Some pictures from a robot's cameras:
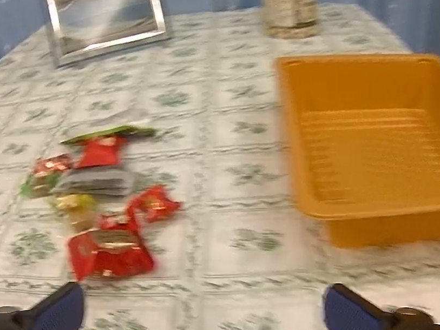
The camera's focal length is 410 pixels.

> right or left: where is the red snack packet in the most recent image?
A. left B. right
A
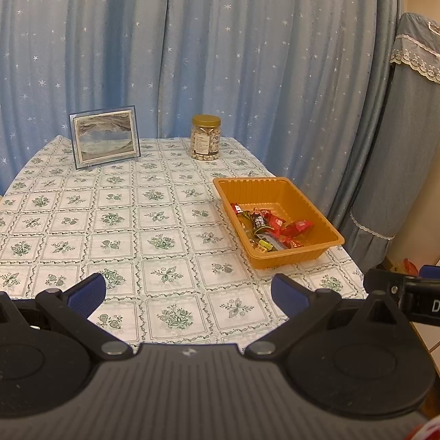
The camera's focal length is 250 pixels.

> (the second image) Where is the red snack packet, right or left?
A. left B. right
B
